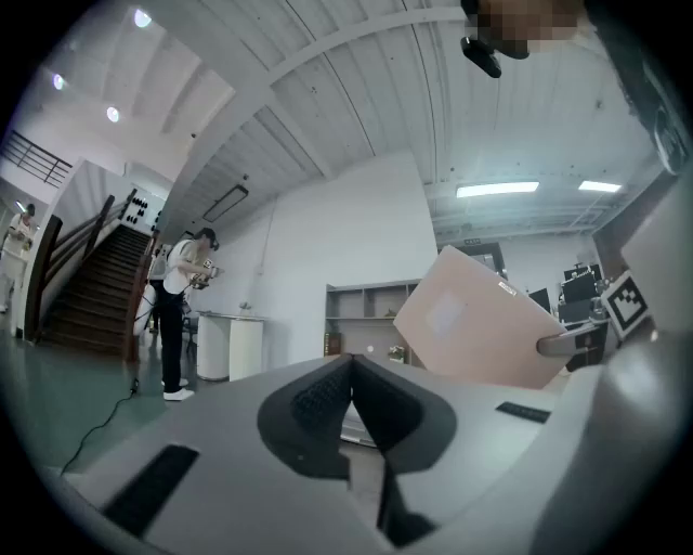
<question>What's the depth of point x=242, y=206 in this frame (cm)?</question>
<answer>245.5 cm.</answer>
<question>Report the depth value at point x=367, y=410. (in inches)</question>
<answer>3.4 in.</answer>
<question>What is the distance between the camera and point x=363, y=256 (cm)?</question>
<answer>138.4 cm.</answer>
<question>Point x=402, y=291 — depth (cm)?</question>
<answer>116.2 cm.</answer>
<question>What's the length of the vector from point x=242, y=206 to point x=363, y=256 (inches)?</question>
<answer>98.8 in.</answer>
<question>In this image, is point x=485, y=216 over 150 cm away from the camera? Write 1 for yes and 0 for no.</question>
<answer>1</answer>
